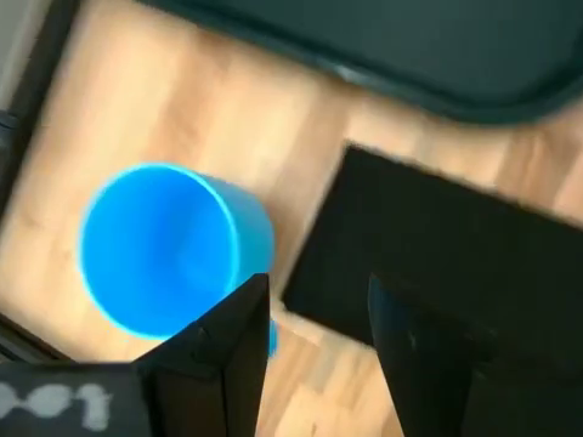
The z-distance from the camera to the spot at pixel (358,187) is 25.2 cm.
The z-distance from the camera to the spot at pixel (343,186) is 25.5 cm.
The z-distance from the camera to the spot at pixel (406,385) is 8.1 cm.
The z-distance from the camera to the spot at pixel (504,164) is 23.7 cm.
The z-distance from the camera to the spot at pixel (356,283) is 25.2 cm.
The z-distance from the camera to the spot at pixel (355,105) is 25.6 cm.
